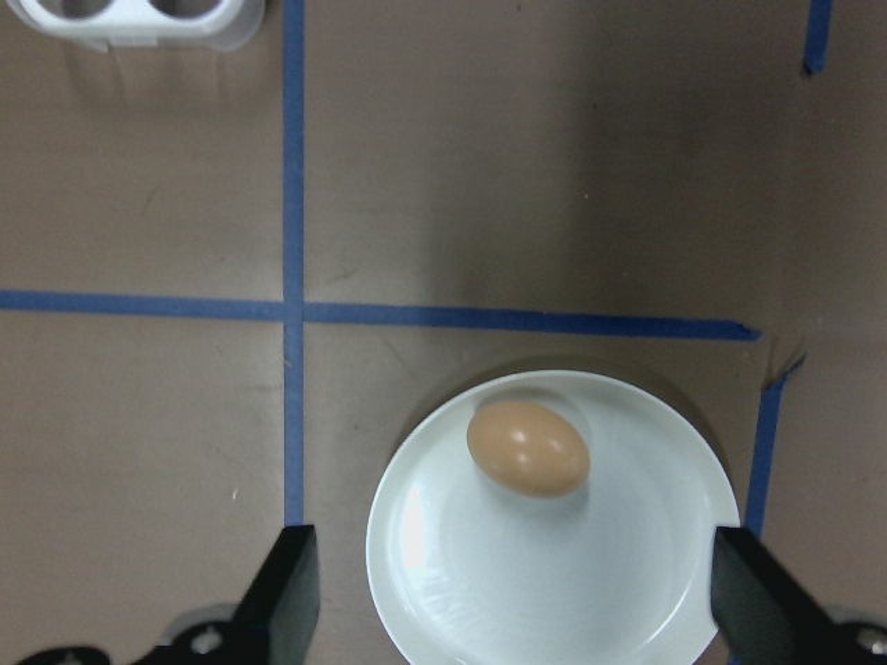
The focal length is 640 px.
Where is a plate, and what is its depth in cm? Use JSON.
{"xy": [458, 582], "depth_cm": 33.3}
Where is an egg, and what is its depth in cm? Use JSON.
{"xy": [527, 446], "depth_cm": 28.8}
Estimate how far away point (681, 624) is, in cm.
33.1
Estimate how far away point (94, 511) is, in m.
0.34
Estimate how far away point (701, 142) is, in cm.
29.7
